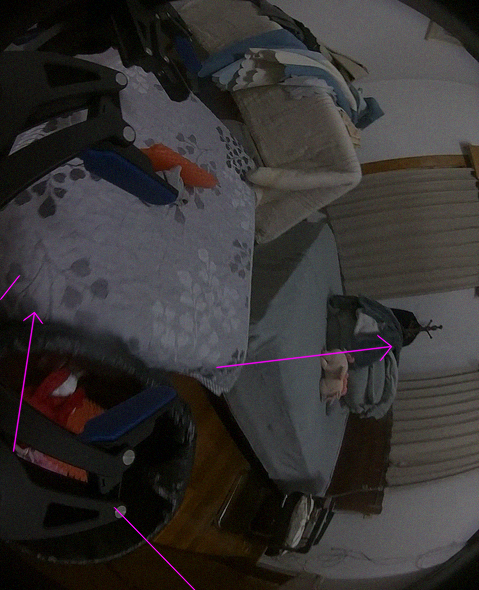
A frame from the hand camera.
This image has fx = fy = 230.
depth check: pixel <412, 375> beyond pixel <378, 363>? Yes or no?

Yes

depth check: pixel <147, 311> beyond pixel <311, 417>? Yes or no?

No

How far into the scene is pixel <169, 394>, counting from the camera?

10.2 centimetres

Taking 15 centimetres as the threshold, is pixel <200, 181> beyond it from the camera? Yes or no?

Yes

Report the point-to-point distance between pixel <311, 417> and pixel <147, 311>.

101.3 centimetres

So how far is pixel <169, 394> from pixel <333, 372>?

119.2 centimetres

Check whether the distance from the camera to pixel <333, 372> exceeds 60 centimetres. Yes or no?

Yes

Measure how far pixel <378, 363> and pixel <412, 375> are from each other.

176.0 centimetres

